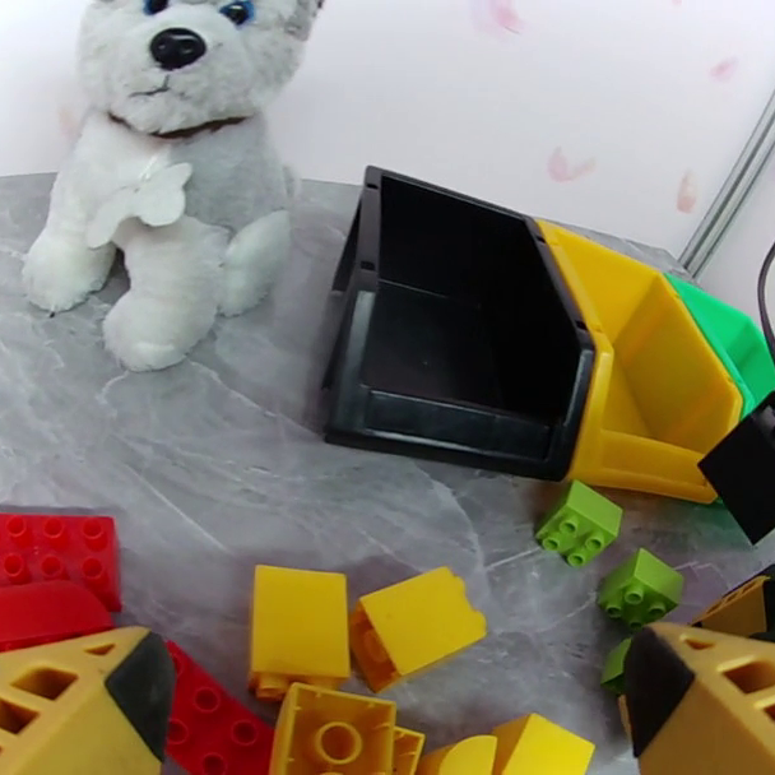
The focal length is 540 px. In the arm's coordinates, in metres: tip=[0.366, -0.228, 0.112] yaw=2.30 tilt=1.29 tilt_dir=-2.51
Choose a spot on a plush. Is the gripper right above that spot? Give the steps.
Plush: pixel (173, 179)
Going straight down, the gripper lands at: (337, 718)
Gap right in the image: about -0.099 m
Gap up in the image: about 0.169 m
Image right, in the arm's axes = (cos(yaw), sin(yaw)) = (cos(2.30), sin(2.30)) = (-0.666, 0.746)
Image up, in the arm's axes = (-sin(yaw), cos(yaw)) = (-0.746, -0.666)
Move = gap right * image right + gap up * image up = -0.099 * (-0.666, 0.746) + 0.169 * (-0.746, -0.666) = (-0.060, -0.186) m
New position = tip + move = (0.366, -0.228) + (-0.060, -0.186) = (0.306, -0.414) m
Length of the move = sqrt((-0.060)^2 + (-0.186)^2) = 0.195 m
Lined up (within 0.02 m)? 0.195 >= 0.02, so no
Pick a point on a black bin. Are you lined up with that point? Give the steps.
Black bin: pixel (460, 365)
Going straight down, the gripper lands at: (337, 718)
Gap right in the image: about 0.072 m
Gap up in the image: about 0.219 m
Image right, in the arm's axes = (cos(yaw), sin(yaw)) = (cos(2.30), sin(2.30)) = (-0.666, 0.746)
Image up, in the arm's axes = (-sin(yaw), cos(yaw)) = (-0.746, -0.666)
Move = gap right * image right + gap up * image up = 0.072 * (-0.666, 0.746) + 0.219 * (-0.746, -0.666) = (-0.211, -0.092) m
New position = tip + move = (0.366, -0.228) + (-0.211, -0.092) = (0.155, -0.320) m
Length of the move = sqrt((-0.211)^2 + (-0.092)^2) = 0.230 m
Lined up (within 0.02 m)? 0.230 >= 0.02, so no
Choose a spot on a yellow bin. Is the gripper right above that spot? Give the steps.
Yellow bin: pixel (663, 399)
Going straight down, the gripper lands at: (337, 718)
Gap right in the image: about 0.218 m
Gap up in the image: about 0.213 m
Image right, in the arm's axes = (cos(yaw), sin(yaw)) = (cos(2.30), sin(2.30)) = (-0.666, 0.746)
Image up, in the arm's axes = (-sin(yaw), cos(yaw)) = (-0.746, -0.666)
Move = gap right * image right + gap up * image up = 0.218 * (-0.666, 0.746) + 0.213 * (-0.746, -0.666) = (-0.304, 0.021) m
New position = tip + move = (0.366, -0.228) + (-0.304, 0.021) = (0.062, -0.207) m
Length of the move = sqrt((-0.304)^2 + 0.021^2) = 0.305 m
Lined up (within 0.02 m)? 0.305 >= 0.02, so no
